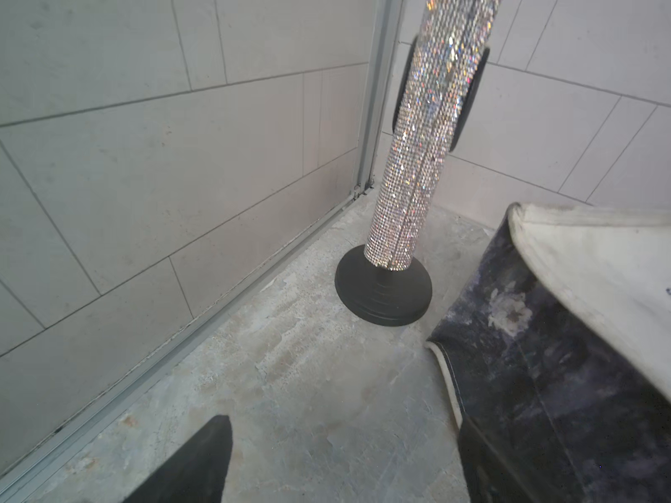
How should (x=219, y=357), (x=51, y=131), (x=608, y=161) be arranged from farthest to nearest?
(x=608, y=161)
(x=219, y=357)
(x=51, y=131)

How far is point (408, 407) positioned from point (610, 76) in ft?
1.40

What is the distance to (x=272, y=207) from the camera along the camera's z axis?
1.190 feet

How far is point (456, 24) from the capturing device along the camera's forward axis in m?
0.17

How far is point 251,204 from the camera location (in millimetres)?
332

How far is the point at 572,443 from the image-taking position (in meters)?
0.15

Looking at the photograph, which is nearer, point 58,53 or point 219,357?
point 58,53

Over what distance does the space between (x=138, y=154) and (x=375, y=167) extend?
0.38 metres

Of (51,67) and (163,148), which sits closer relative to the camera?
(51,67)

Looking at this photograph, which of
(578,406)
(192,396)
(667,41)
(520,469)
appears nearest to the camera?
(520,469)

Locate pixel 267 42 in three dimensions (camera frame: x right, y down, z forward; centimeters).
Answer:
(-6.0, -17.5, 26.3)

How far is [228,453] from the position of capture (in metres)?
0.09

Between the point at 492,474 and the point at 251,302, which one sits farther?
the point at 251,302

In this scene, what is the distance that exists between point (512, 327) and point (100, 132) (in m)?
0.30

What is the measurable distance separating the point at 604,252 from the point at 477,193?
0.30m

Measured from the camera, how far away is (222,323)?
0.924ft

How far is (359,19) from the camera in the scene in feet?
1.14

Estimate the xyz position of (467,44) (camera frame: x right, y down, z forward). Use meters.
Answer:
(0.081, -0.118, 0.172)

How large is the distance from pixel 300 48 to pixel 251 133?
9.7 cm

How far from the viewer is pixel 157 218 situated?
249 millimetres

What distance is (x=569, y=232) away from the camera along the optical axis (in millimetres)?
180

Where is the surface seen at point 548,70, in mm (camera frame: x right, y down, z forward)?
(275, -218, 356)

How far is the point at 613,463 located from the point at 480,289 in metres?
0.11
